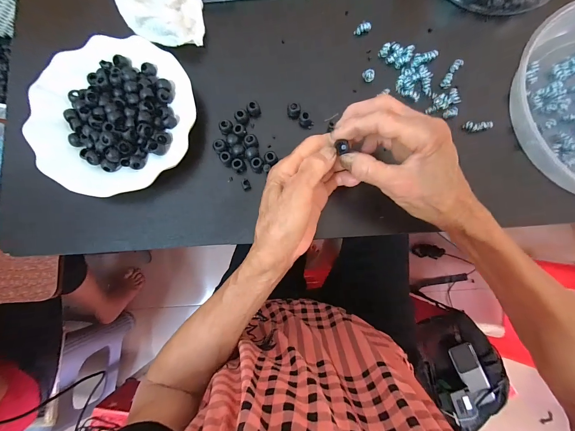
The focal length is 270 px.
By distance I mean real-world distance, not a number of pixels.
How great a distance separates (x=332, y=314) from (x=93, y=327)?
87.5 centimetres

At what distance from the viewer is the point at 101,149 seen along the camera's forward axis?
291 mm

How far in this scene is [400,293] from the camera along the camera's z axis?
491mm

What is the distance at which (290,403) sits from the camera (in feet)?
0.70

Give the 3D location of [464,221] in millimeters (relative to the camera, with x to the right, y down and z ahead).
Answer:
(144, 5, 223)

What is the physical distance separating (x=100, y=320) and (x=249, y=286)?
91.1 cm

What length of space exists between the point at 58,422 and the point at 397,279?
1.00m

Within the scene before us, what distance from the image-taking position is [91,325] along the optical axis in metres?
0.88

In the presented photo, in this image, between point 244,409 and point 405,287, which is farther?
point 405,287

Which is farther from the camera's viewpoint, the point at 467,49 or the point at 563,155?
the point at 467,49

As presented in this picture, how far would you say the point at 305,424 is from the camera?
0.20m

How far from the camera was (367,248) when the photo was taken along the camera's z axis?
0.52 meters

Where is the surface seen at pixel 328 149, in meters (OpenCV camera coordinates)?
(0.036, -0.058, 0.241)

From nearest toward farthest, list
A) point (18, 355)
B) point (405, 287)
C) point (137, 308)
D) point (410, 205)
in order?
1. point (410, 205)
2. point (405, 287)
3. point (18, 355)
4. point (137, 308)

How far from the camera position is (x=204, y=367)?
0.951 feet

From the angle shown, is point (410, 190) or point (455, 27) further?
point (455, 27)

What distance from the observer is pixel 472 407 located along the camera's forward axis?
1.920ft

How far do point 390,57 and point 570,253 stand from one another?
122.4 centimetres

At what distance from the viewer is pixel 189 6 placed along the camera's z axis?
1.064 feet

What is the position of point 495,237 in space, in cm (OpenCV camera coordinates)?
(17.0, 1.8, 22.3)

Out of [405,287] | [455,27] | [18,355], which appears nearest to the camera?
[455,27]

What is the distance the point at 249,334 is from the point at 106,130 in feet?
0.98

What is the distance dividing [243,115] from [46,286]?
0.52 m
